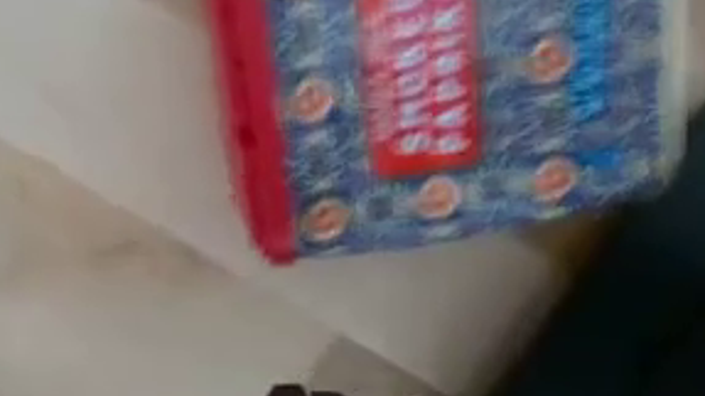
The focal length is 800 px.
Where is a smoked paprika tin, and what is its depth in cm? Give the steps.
Location: (445, 15)
Edge pixels: (223, 91), (682, 23)
Size in pixels = √((682 - 223)² + (91 - 23)²) = 464 px
Real size ≈ 8.6 cm
Depth = focal length · real size / size in pixels = 800 · 8.6 / 464 = 14.8 cm
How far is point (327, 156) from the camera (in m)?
0.15
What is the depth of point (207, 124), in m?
0.19
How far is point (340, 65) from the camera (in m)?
0.14
